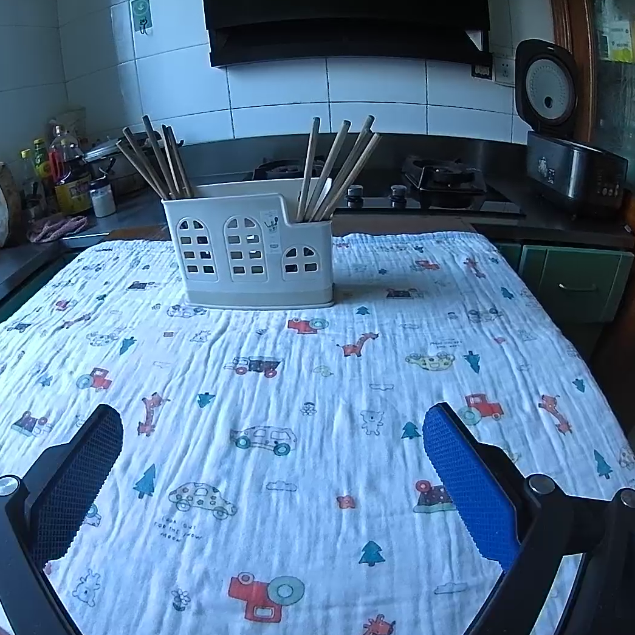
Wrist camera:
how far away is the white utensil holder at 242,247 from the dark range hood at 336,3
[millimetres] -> 941 mm
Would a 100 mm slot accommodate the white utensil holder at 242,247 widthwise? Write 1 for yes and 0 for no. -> 0
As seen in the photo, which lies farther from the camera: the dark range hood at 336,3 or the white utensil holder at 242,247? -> the dark range hood
